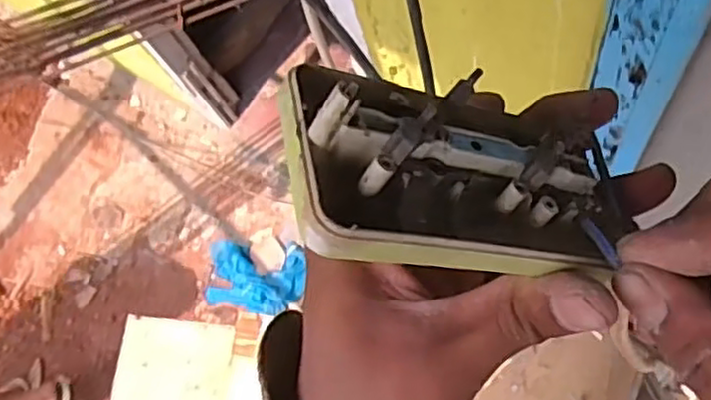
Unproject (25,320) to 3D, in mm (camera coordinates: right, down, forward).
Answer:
(-1010, 364, 2436)

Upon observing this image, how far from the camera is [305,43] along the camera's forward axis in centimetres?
243.5

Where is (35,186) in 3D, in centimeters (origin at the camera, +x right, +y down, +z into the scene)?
(-106.0, -6.2, 257.7)

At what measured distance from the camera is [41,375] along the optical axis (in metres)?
2.343

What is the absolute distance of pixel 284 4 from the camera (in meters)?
2.517

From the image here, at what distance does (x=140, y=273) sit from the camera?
7.924 ft

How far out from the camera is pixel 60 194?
2.530 meters

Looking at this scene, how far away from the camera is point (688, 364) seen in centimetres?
17.2

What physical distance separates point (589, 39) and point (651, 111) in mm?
126

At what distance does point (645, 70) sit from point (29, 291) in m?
2.225

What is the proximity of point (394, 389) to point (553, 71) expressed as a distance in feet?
2.230

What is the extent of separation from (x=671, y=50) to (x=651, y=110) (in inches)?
4.97

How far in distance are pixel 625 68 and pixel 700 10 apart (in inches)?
6.56

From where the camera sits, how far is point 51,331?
239.5cm

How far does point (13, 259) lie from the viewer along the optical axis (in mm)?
2499

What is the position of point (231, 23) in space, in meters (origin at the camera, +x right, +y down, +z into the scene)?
(-0.400, -0.601, 2.384)

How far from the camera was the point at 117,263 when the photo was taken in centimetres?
240.0

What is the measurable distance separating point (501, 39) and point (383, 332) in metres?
0.671
